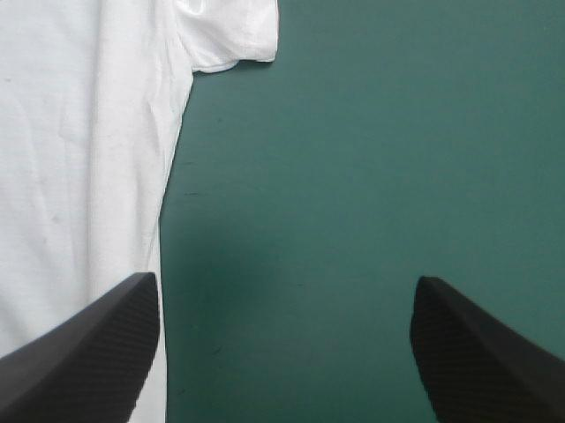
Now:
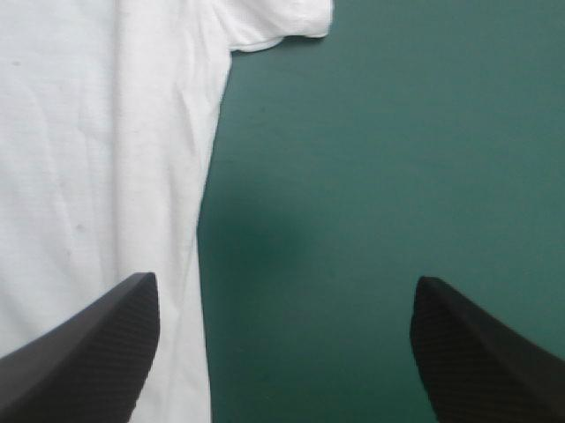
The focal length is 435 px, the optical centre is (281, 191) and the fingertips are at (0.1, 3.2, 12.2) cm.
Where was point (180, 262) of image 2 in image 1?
[143, 246]
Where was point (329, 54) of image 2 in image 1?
[277, 75]
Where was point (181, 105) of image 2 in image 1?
[148, 114]
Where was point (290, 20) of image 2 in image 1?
[243, 47]
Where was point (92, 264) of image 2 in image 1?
[65, 250]
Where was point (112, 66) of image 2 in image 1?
[91, 84]
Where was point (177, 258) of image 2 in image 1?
[140, 243]
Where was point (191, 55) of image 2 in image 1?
[158, 73]
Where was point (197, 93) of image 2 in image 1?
[163, 104]
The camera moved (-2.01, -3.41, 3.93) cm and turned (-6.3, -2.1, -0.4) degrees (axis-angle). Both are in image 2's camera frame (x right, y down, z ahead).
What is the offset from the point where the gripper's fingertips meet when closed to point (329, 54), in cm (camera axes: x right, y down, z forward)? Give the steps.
Match in image 1: (277, 75)
Lens distortion: small
Corrected for the turn = (277, 75) rotated by (6.3, 2.1, 0.4) degrees = (294, 22)
Parallax in x = 294 - 329 = -35 px
Pixels from centre = 294 - 281 = 13 px
Depth = (focal length * move right - pixels from centre * move ahead) / parallax = (435 * (-2.01) - 13 * 3.93) / (-35) = (-874.35 - 51.09) / (-35) = -925.44 / (-35) = 26.4 cm
Right of the camera = (x - centre x) * depth / focal length = (329 - 281) * 26.4 / 435 = 2.9 cm
Down from the camera = (y - centre y) * depth / focal length = (54 - 191) * 26.4 / 435 = -8.3 cm
From the fingertips = (right, down, depth) - fingertips = (2.9, -8.3, 26.4) - (0.1, 3.2, 12.2) = (2.8, -11.5, 14.2) cm
Between the fingers? no
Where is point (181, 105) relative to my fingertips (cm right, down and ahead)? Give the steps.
Match in image 1: (148, 114)
Lens distortion: small
Corrected for the turn = (148, 114) rotated by (6.3, 2.1, 0.4) degrees = (163, 64)
Parallax in y = 64 - 105 = -41 px
Pixels from centre = 64 - 191 = -127 px
Depth = (focal length * move down - pixels from centre * move ahead) / parallax = (435 * (-3.41) - (-127) * 3.93) / (-41) = (-1483.35 - (-499.11)) / (-41) = -984.24 / (-41) = 24.0 cm
Right of the camera = (x - centre x) * depth / focal length = (181 - 281) * 24.0 / 435 = -5.5 cm
Down from the camera = (y - centre y) * depth / focal length = (105 - 191) * 24.0 / 435 = -4.7 cm
From the fingertips = (right, down, depth) - fingertips = (-5.5, -4.7, 24.0) - (0.1, 3.2, 12.2) = (-5.6, -7.9, 11.8) cm
Between the fingers? no
